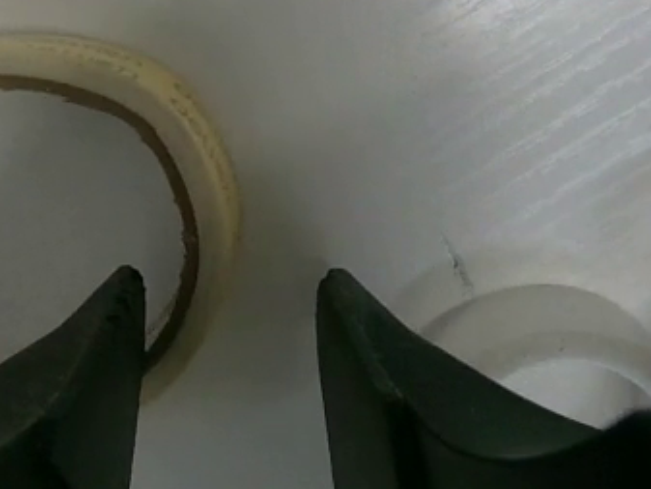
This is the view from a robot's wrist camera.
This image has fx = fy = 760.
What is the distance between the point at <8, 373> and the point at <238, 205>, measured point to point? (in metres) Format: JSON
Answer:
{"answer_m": 0.067}
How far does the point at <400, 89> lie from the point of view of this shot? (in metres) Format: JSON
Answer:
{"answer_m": 0.142}
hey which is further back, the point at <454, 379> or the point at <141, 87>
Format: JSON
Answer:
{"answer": "point at <141, 87>"}
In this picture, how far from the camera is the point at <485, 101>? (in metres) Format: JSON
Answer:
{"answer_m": 0.143}
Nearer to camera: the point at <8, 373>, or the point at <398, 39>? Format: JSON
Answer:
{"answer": "point at <8, 373>"}
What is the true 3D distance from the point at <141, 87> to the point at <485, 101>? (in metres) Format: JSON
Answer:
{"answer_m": 0.063}
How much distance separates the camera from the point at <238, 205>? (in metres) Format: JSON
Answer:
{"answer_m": 0.149}
